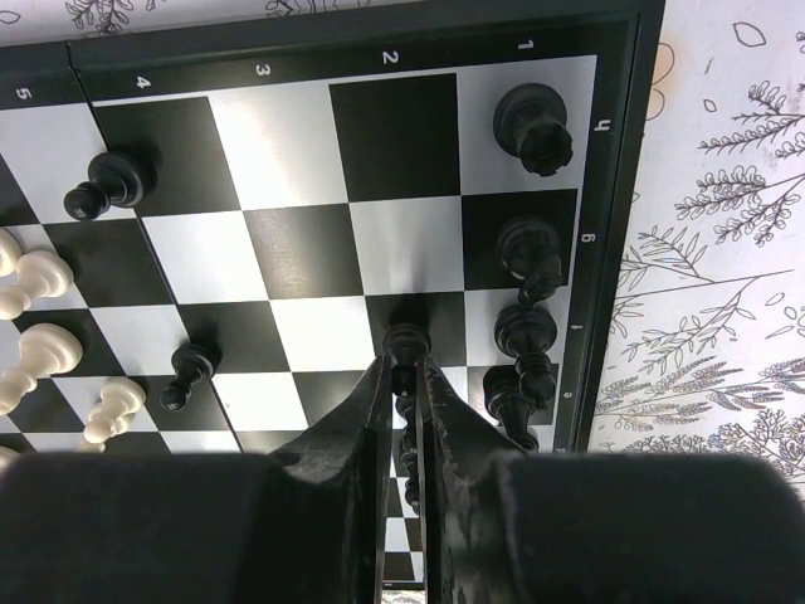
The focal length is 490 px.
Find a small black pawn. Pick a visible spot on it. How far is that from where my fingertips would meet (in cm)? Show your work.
Where the fingertips would meet: pixel (401, 371), depth ≈ 14.9 cm
Small black pawn: pixel (194, 361), depth ≈ 16.9 cm
Forward = object depth − fingertip depth = 16.9 − 14.9 = 2.0 cm
Right of the fingertips ≈ -7.2 cm
Down from the fingertips ≈ -0.1 cm
Straight-line distance = √(forward² + right² + down²) = √(2.0² + (-7.2)² + (-0.1)²) = 7.5 cm
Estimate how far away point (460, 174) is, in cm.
13.3
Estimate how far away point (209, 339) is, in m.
0.172
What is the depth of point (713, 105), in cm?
13.4
